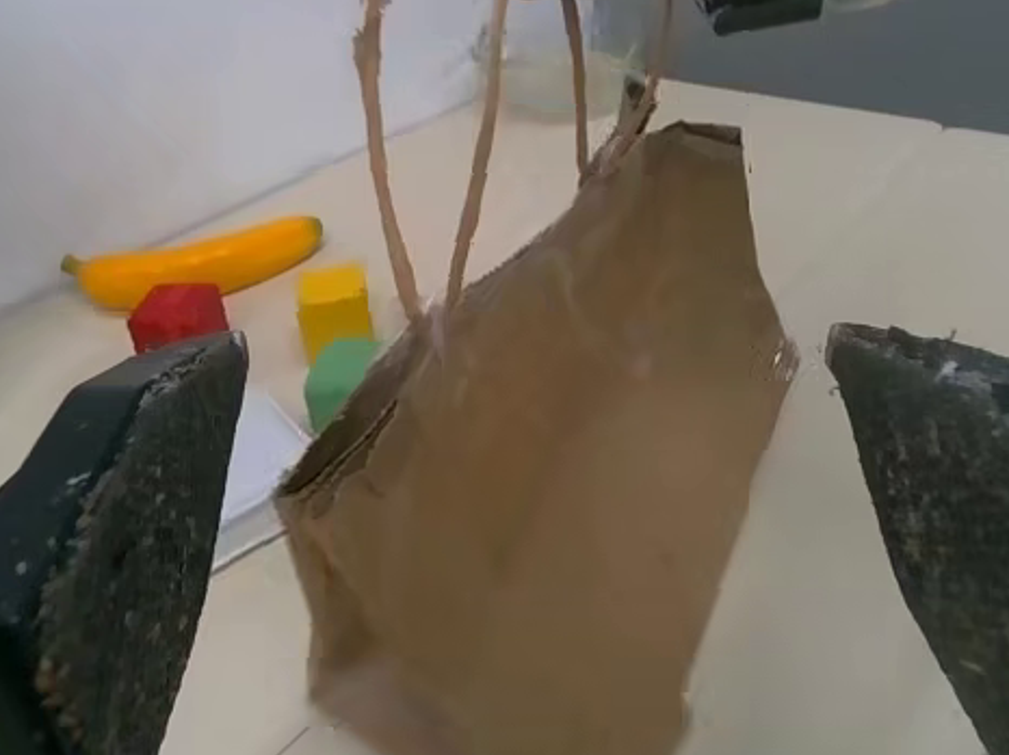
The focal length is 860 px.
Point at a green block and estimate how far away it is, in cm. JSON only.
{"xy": [338, 368], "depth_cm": 42.5}
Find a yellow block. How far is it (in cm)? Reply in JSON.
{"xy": [334, 308], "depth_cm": 48.6}
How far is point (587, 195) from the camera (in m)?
0.26
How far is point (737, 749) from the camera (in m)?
0.27
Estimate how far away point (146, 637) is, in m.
0.07
